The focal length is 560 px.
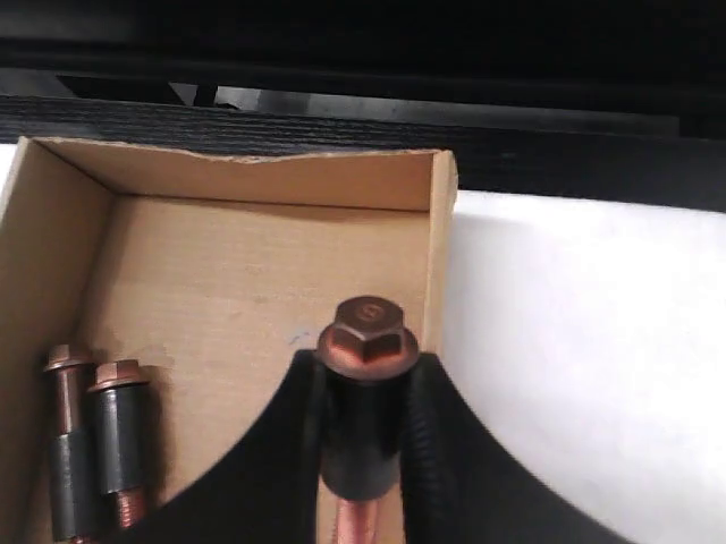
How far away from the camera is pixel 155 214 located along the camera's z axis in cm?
23.3

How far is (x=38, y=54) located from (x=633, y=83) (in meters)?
0.263

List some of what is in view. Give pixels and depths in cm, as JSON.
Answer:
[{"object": "sleeved bolt", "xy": [366, 340], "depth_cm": 11.3}, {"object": "cardboard box", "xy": [228, 282], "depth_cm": 21.9}]

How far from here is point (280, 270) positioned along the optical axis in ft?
0.718

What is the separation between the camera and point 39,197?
197 mm

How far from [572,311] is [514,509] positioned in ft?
0.456

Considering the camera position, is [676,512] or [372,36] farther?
[372,36]

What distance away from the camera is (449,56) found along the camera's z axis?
224 mm

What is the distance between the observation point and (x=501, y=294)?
20.6 centimetres

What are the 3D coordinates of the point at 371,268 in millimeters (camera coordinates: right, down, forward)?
(0, 8, 215)

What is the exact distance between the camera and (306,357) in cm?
12.0

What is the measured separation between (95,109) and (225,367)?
147 millimetres

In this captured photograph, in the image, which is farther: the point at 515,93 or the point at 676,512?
the point at 515,93

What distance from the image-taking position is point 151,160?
7.94 inches

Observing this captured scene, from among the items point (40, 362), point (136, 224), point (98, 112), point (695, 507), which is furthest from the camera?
point (98, 112)

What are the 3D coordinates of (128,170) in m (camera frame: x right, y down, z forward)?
(-0.091, -0.029, 0.211)

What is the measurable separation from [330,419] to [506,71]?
165mm

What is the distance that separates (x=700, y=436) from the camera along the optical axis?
182 mm
